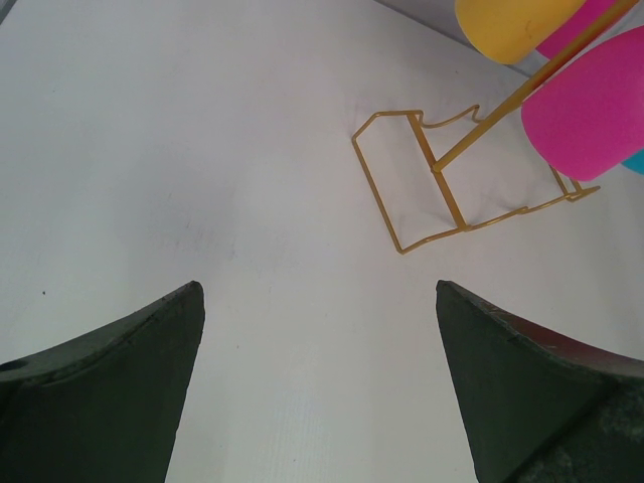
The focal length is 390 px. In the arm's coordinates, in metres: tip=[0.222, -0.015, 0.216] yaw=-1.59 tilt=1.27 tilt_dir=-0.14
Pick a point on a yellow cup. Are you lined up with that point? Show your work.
Yellow cup: at (504, 29)
Where the gripper would land if lowered vertically: (231, 349)
Error right in the picture: about 0.161 m
Error up in the picture: about 0.227 m
Picture right, in the arm's axes = (cos(yaw), sin(yaw)) = (cos(-1.59), sin(-1.59)) = (-0.019, -1.000)
Picture up, in the arm's axes = (-sin(yaw), cos(yaw)) = (1.000, -0.019)
Move = error right * picture right + error up * picture up = 0.161 * (-0.019, -1.000) + 0.227 * (1.000, -0.019) = (0.224, -0.165) m
New position = tip + move = (0.222, -0.015) + (0.224, -0.165) = (0.446, -0.180) m
Distance to move = sqrt(0.224^2 + (-0.165)^2) = 0.278 m
Lined up (within 0.02 m)? 0.278 >= 0.02, so no
